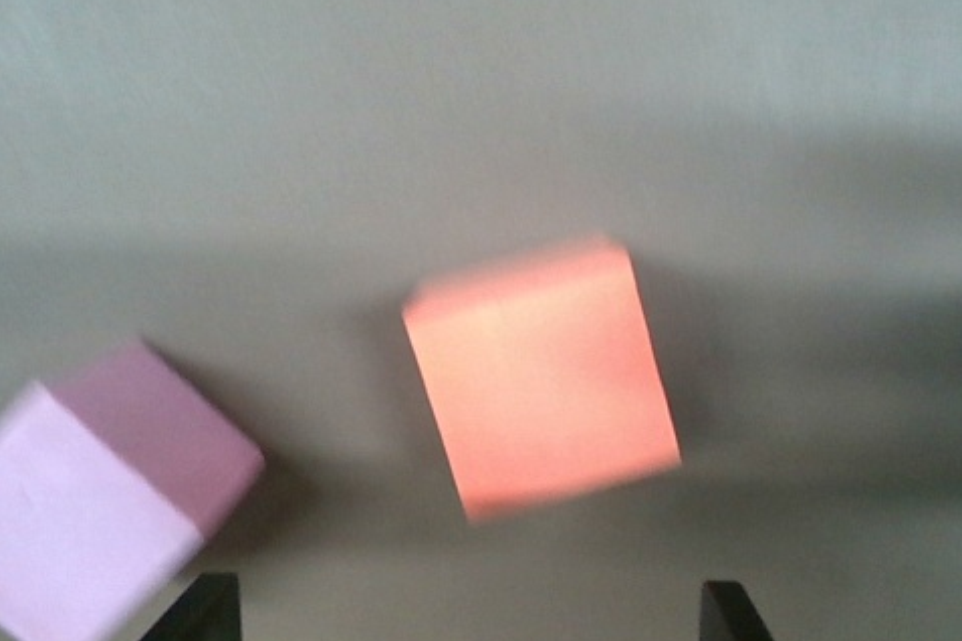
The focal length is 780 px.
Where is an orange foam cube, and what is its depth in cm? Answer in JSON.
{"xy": [541, 379], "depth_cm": 21.0}
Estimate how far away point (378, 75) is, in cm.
24.8
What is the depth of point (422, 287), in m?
0.262
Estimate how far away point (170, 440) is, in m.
0.237
